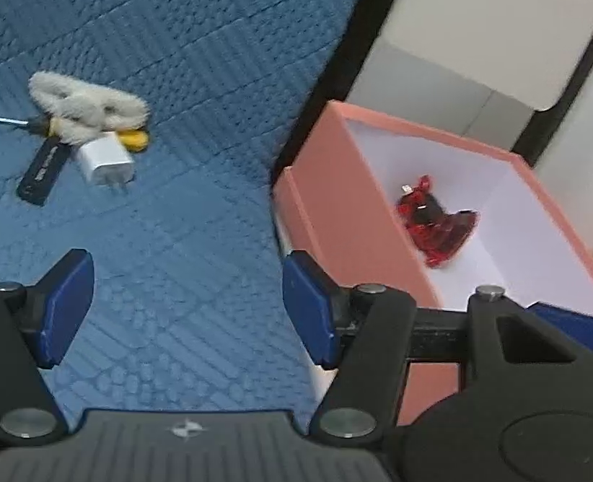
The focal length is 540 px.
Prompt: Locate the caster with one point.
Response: Not found.

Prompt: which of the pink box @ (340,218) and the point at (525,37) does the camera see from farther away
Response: The point at (525,37).

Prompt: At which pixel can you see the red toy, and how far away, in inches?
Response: (435,221), 23 inches

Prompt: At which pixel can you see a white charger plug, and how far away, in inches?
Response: (106,160), 18 inches

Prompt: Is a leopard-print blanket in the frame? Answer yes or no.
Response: No.

